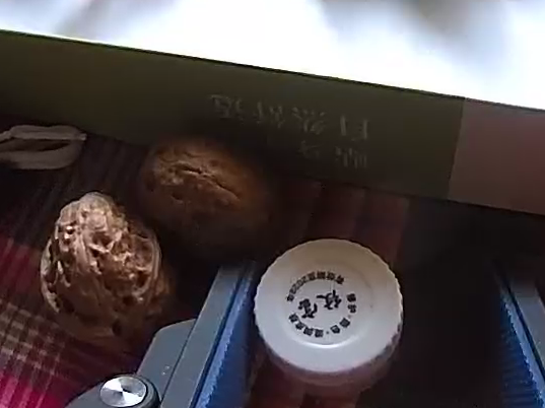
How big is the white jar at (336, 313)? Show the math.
True span ≈ 2.6 cm
Opposite edges: (259, 337), (402, 294)
Span in the image = √((402 - 259)² + (337 - 294)²) = 149 px
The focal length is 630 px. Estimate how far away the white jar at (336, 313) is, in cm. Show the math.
Depth = focal length · true span / span in the image = 630 · 2.6 / 149 = 11.0 cm
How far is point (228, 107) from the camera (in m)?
0.125
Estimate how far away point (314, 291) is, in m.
0.108
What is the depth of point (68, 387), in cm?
11.2
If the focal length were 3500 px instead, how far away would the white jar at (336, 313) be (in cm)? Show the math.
Depth = focal length · true span / span in the image = 3500 · 2.6 / 149 = 61.1 cm
